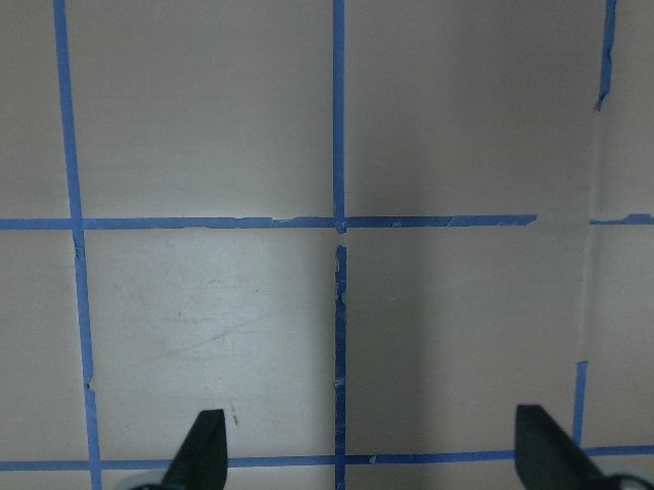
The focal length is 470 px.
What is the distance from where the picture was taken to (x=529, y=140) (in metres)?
0.440

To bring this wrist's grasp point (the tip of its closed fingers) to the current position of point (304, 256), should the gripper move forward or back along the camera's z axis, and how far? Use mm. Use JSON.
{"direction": "forward", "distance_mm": 288}

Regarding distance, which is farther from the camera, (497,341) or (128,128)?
(497,341)

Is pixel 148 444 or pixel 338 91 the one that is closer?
pixel 338 91

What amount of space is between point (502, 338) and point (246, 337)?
25.0 cm

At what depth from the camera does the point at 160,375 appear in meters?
0.459

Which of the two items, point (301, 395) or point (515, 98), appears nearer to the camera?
point (515, 98)

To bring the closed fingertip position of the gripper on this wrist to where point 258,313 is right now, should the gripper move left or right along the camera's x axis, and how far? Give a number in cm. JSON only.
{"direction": "left", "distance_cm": 8.1}

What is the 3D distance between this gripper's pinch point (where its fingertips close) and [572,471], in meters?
0.067

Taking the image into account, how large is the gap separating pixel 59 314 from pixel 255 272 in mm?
189

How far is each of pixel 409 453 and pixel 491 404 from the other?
0.316 feet

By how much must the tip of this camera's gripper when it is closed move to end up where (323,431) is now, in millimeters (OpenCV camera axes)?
(-19, 127, 313)

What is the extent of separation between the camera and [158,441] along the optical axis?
18.43 inches

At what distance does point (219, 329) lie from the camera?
0.455 m

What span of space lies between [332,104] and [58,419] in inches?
15.77

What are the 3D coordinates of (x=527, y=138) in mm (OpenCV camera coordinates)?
(184, -101, 440)

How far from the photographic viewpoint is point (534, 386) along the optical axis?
47.5cm

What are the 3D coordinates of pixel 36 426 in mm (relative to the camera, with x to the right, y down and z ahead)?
(-287, 175, 461)

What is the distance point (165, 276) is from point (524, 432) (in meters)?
0.375

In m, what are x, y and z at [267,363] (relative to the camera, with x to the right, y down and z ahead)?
(-0.061, 0.114, 0.461)

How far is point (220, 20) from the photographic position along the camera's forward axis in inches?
16.34

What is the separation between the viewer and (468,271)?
456 mm

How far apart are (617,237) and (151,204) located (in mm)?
443

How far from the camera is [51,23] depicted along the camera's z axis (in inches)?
16.15

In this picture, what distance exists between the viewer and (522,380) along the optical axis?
1.555 ft
